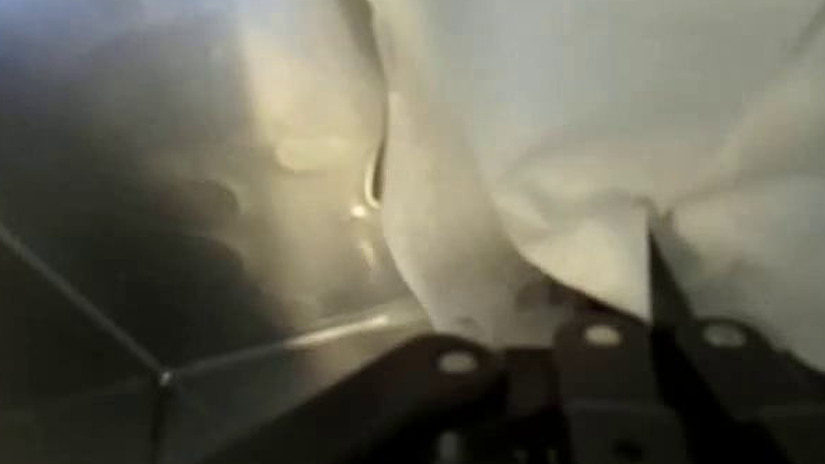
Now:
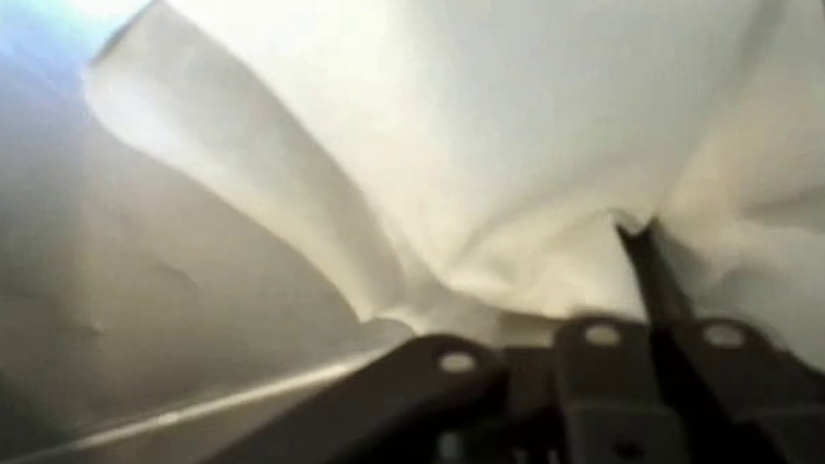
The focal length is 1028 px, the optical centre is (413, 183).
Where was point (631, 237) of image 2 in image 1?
moved
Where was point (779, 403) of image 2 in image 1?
on the gripper
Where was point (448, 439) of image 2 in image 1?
on the gripper
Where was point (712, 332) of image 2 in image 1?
on the gripper
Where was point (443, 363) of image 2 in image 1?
on the gripper
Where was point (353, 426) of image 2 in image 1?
on the gripper
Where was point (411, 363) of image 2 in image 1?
on the gripper
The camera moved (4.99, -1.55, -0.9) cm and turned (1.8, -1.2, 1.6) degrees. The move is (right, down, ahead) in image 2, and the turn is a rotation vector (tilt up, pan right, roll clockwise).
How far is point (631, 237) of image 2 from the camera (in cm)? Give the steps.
Match in image 1: it moved, so can't triangulate
Depth ~ 15.8 cm
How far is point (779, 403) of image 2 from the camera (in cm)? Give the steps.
Match in image 1: it moves with the camera, so can't triangulate
Depth ~ 10.8 cm
